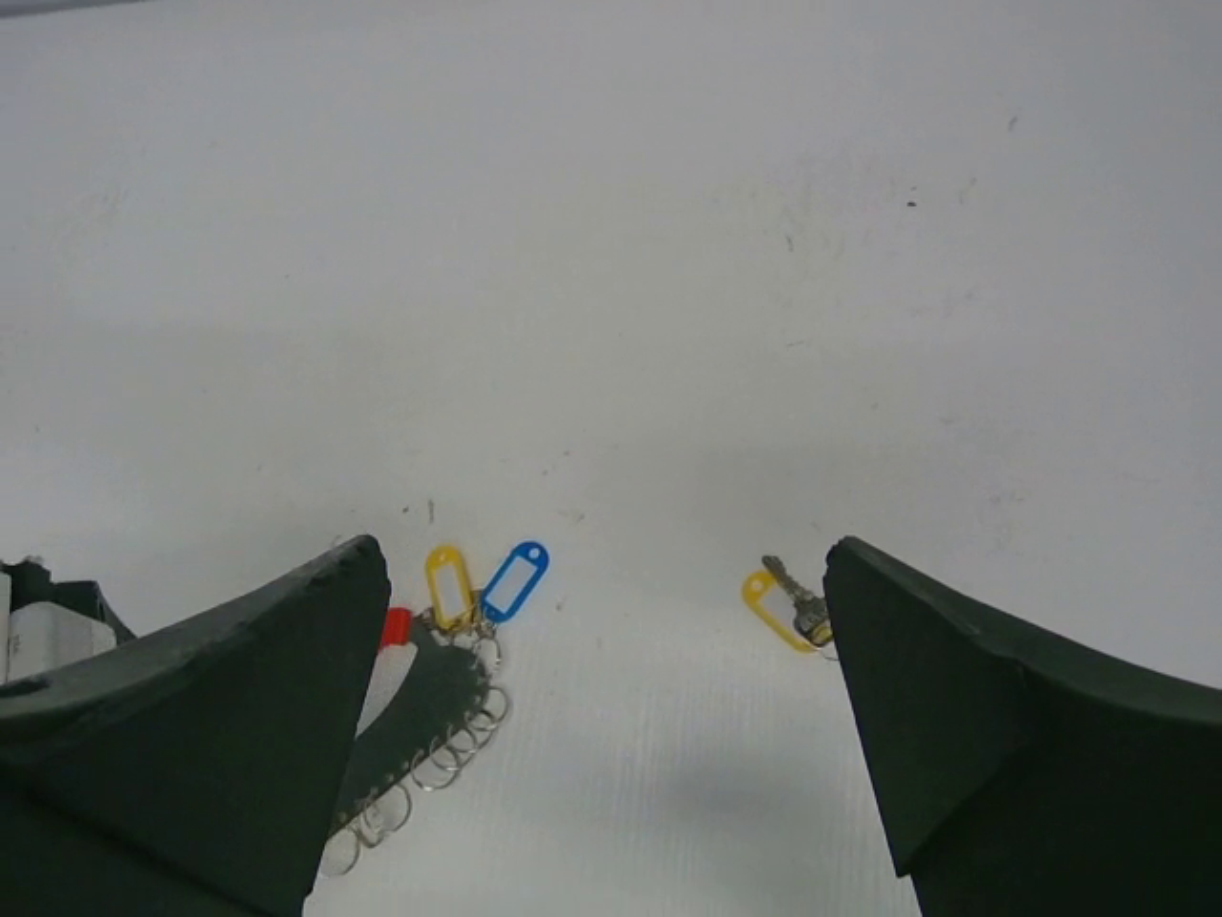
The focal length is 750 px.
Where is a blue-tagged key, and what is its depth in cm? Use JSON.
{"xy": [524, 568], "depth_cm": 40.5}
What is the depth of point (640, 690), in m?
0.371
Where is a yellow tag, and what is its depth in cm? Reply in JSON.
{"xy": [447, 577], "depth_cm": 41.3}
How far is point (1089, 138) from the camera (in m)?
0.424
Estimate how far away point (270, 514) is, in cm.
45.3
